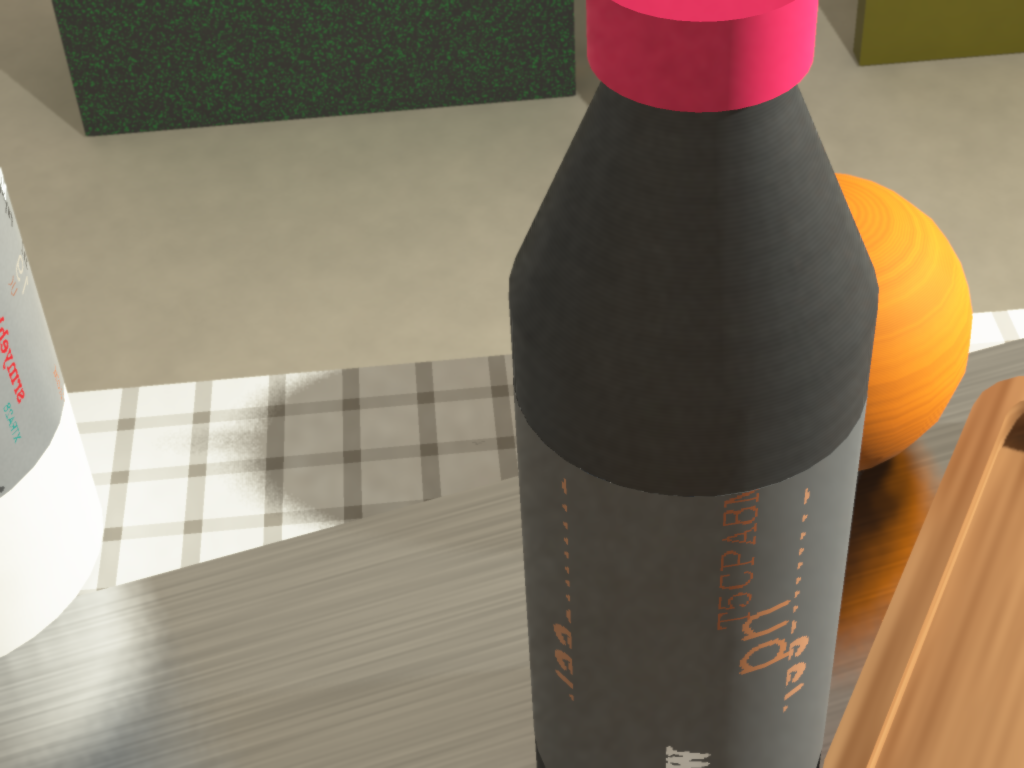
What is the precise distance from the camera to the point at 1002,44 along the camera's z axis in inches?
82.78

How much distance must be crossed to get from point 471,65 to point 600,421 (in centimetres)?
184.6

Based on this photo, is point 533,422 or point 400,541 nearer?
point 533,422

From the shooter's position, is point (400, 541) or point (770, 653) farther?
point (400, 541)

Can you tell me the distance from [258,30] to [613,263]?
182.9 centimetres

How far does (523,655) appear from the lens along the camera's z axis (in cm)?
35.8

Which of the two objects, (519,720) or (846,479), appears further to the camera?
(519,720)

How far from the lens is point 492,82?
2064mm

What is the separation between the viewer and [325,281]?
1.845 m

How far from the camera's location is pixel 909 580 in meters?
0.349

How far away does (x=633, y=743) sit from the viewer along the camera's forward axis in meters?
0.289

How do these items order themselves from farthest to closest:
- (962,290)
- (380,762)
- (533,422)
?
(962,290) → (380,762) → (533,422)

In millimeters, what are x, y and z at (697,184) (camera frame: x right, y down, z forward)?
(24, -26, 224)

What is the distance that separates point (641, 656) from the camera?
273 millimetres

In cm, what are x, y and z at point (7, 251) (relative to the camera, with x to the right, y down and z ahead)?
(-9.6, -2.5, 32.7)

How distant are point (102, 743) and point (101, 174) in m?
1.744

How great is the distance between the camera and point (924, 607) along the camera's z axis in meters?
0.343

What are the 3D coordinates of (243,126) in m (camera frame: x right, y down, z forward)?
(-0.325, -0.312, 2.075)

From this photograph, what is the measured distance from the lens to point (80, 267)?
74.11 inches

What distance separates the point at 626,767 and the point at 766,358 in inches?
3.68

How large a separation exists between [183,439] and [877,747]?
7.10 inches

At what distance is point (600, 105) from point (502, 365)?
198 mm

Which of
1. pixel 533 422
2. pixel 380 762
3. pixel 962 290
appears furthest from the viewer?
pixel 962 290
